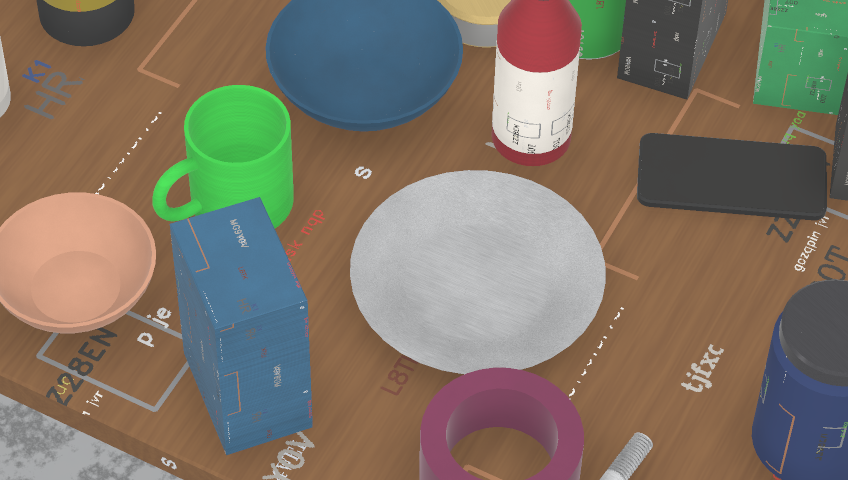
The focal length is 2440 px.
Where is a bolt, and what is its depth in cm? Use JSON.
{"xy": [629, 458], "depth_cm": 167.3}
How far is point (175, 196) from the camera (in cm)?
183.0
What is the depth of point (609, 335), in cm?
175.8
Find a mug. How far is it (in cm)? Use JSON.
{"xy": [233, 139], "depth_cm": 183.0}
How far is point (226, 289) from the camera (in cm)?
158.9
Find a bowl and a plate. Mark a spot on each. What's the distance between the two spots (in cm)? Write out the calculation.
Bowl: pixel (364, 59), depth ≈ 191.1 cm
Plate: pixel (477, 272), depth ≈ 178.6 cm
Difference in the image plane ≈ 18.6 cm
Depth difference = 191.1 - 178.6 = 12.5 cm
Total distance = sqrt(difference in the image plane^2 + depth difference^2) = sqrt(18.6^2 + 12.5^2) = 22.4 cm
